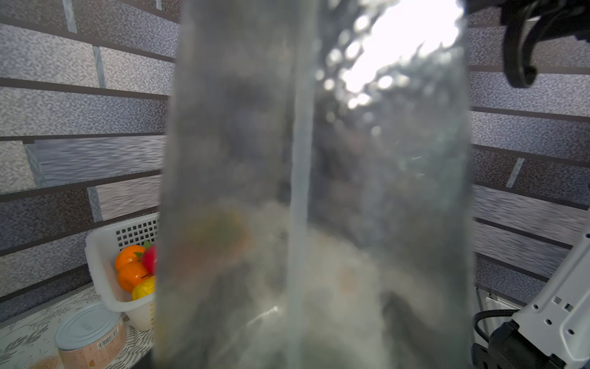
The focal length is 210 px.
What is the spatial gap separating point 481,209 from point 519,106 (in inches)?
9.72

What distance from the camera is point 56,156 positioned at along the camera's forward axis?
39.6 cm

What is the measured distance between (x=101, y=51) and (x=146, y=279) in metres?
0.430

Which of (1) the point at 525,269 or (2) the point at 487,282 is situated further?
(2) the point at 487,282

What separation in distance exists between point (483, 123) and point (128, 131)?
0.860 m

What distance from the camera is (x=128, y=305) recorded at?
0.309m

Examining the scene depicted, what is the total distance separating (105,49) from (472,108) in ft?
2.760

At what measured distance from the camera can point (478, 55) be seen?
0.497 meters

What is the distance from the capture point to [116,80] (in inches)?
17.38

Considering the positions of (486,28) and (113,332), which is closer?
(113,332)

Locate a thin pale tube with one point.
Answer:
(298,191)

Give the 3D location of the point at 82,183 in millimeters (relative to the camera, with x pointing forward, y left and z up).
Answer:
(435, 455, -1)

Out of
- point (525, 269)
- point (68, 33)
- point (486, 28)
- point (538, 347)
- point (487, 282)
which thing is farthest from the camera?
point (487, 282)

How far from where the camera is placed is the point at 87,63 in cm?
40.0

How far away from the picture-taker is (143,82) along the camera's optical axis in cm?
48.2

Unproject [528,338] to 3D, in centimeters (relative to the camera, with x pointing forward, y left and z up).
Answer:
(28.6, -31.8, -20.1)

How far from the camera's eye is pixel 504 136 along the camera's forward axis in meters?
0.503

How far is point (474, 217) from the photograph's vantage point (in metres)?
0.568
